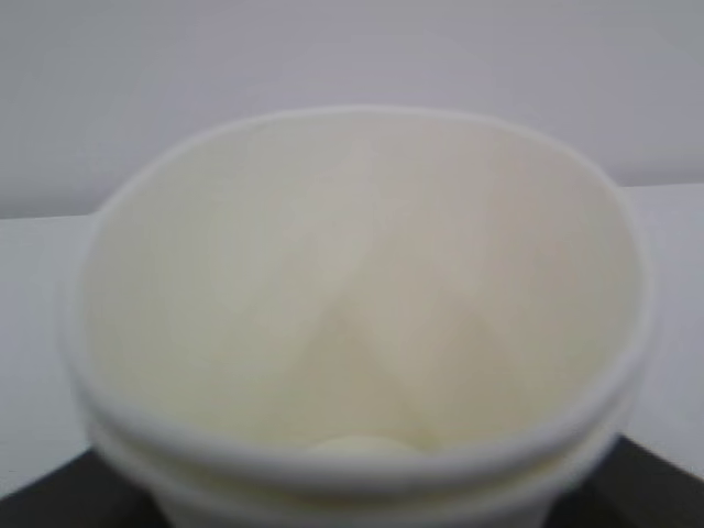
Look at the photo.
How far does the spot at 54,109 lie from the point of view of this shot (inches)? 12.5
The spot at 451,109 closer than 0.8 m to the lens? yes
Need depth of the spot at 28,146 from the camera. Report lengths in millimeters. 328
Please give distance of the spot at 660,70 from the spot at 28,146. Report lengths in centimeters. 38.6
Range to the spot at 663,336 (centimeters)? 24.1
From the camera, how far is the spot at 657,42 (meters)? 0.322
